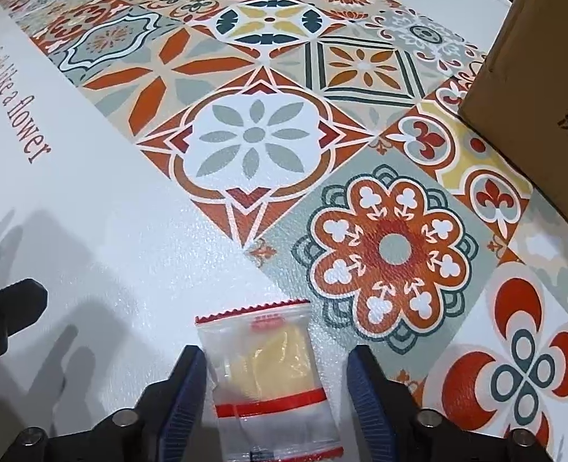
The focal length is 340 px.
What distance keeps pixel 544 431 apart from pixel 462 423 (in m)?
0.055

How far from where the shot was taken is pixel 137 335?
124 millimetres

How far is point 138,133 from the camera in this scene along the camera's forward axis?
173 mm

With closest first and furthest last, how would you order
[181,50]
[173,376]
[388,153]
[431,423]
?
[431,423] < [173,376] < [388,153] < [181,50]

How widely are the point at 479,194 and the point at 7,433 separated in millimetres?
270

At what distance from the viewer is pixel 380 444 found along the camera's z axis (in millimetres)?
76

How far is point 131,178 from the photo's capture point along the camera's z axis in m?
0.158

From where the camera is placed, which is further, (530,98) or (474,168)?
(474,168)

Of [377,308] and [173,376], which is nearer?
[173,376]

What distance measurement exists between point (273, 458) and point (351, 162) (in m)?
0.138

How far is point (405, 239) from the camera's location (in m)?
0.148

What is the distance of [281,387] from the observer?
0.359 ft

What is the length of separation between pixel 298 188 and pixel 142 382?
109 millimetres

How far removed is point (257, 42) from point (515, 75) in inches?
6.66

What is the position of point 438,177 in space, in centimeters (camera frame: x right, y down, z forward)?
(8.2, -3.0, 16.6)

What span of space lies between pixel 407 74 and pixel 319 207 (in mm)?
133

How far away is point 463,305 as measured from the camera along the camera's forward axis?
0.135 meters

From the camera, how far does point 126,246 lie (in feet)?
0.464

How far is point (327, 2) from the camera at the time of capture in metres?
0.257

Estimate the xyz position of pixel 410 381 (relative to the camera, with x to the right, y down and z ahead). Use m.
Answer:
(0.051, 0.059, 0.119)

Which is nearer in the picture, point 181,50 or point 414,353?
point 414,353

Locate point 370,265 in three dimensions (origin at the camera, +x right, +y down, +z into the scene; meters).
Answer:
(0.037, 0.014, 0.142)

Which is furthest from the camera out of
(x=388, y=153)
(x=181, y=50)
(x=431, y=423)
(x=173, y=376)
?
(x=181, y=50)
